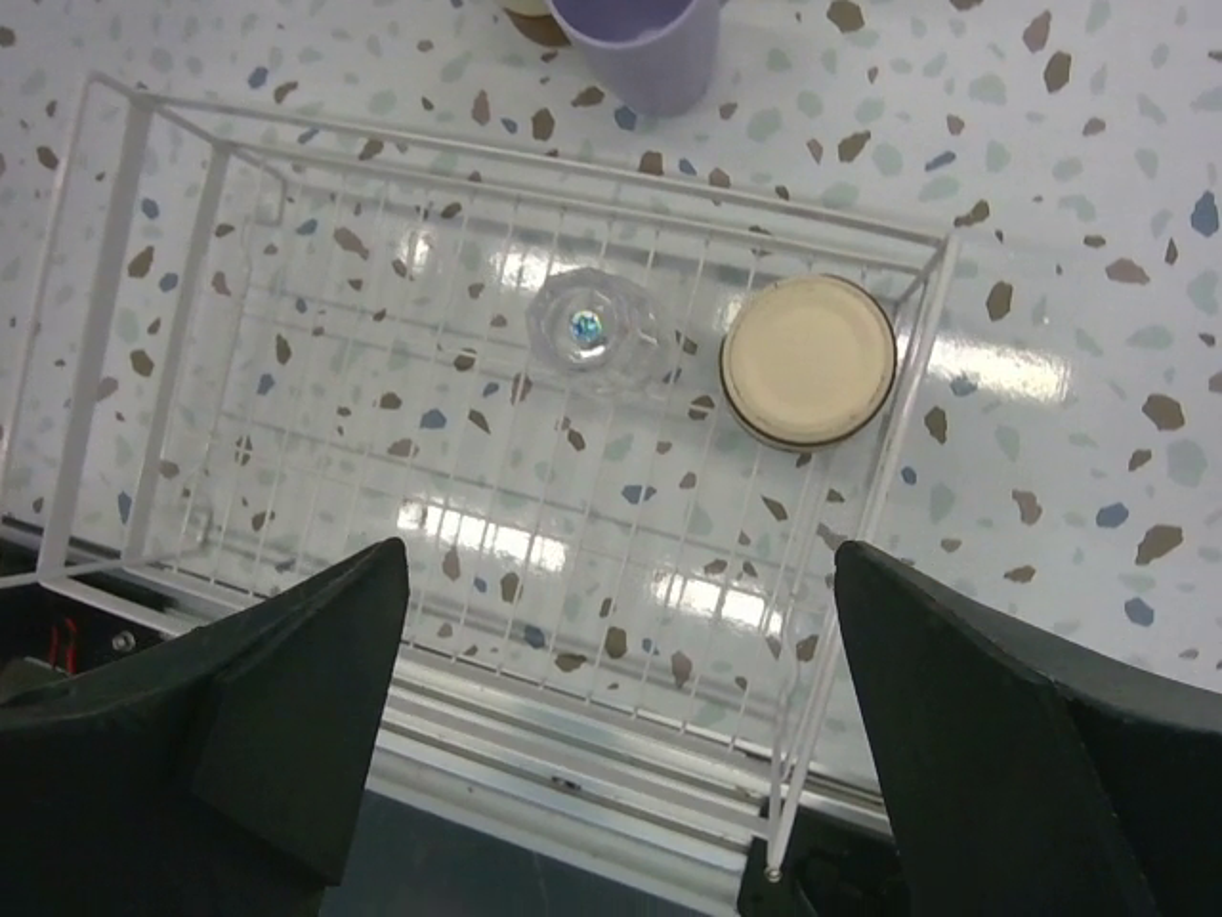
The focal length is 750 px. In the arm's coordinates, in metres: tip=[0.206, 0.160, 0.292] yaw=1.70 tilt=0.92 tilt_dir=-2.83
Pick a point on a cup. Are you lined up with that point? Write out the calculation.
Cup: pixel (652, 48)
Spot straight below the gripper: (737, 511)
Gap right in the image ≈ -0.028 m
Gap up in the image ≈ 0.206 m
Image right, in the arm's axes = (cos(yaw), sin(yaw)) = (cos(1.70), sin(1.70)) = (-0.129, 0.992)
Image up, in the arm's axes = (-sin(yaw), cos(yaw)) = (-0.992, -0.129)
Move = gap right × image right + gap up × image up = -0.028 × (-0.129, 0.992) + 0.206 × (-0.992, -0.129) = (-0.201, -0.054) m
Target = tip + move = (0.206, 0.160) + (-0.201, -0.054) = (0.005, 0.106) m
Length of the move = √((-0.201)² + (-0.054)²) = 0.208 m
Lined up (within 0.02 m)? 0.208 ≥ 0.02, so no
